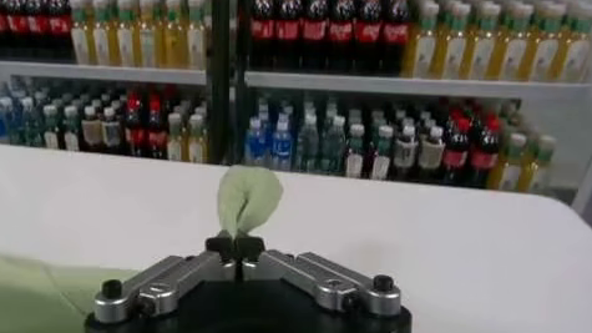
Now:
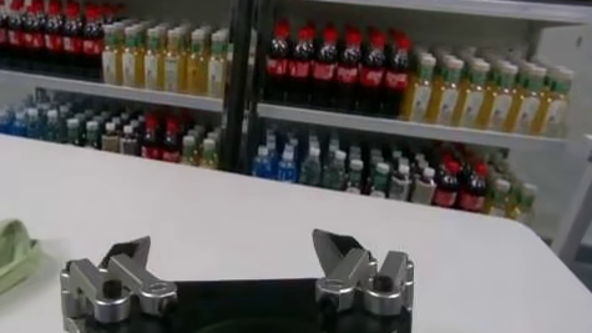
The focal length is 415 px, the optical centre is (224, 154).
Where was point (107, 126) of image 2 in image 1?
[87, 110]
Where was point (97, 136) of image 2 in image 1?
[77, 122]
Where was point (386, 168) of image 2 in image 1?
[390, 132]
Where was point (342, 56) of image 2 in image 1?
[334, 12]
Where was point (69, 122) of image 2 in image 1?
[46, 110]
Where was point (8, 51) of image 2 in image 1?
out of view
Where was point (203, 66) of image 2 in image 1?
[182, 36]
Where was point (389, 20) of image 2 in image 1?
out of view
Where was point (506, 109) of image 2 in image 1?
[520, 55]
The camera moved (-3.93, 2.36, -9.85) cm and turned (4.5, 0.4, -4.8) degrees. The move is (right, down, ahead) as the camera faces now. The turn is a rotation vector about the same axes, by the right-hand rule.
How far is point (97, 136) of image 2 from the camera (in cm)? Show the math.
In image 1: (77, 122)
Lens distortion: small
Corrected for the turn = (77, 122) rotated by (-4.5, -0.4, 4.8) degrees = (76, 142)
Disparity in x = 76 - 97 = -21 px
Pixels from centre = 76 - 224 = -148 px
Depth = (focal length * move right - pixels from centre * move ahead) / disparity = (415 * (-3.93) - (-148) * (-9.85)) / (-21) = (-1630.95 - 1457.8) / (-21) = -3088.75 / (-21) = 147.1 cm
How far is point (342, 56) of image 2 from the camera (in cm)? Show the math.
In image 1: (334, 12)
Lens distortion: small
Corrected for the turn = (334, 12) rotated by (-4.5, -0.4, 4.8) degrees = (338, 57)
Disparity in x = 338 - 342 = -4 px, too small to triangulate
Estimated depth ≈ 123.5 cm
